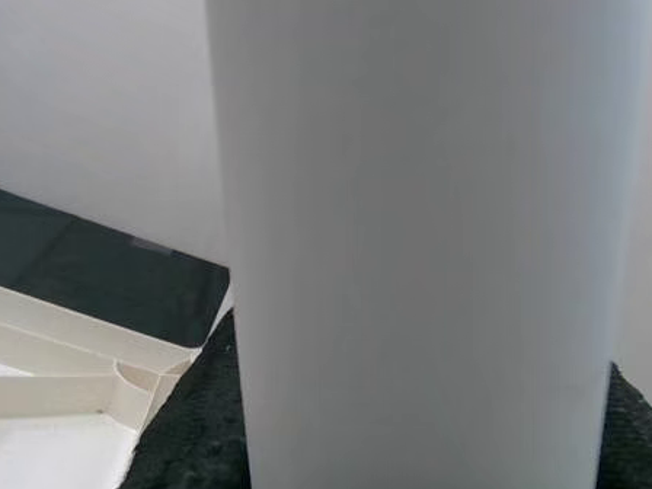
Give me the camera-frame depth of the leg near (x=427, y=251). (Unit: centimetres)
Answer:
~5.9 cm
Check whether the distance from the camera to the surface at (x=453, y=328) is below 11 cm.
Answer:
yep
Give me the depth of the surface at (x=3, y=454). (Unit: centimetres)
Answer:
~40.2 cm
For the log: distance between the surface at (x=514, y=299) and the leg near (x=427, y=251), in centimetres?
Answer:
~1.1 cm
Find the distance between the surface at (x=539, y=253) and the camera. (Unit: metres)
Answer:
~0.060 m
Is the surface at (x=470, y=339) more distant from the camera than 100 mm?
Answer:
nope
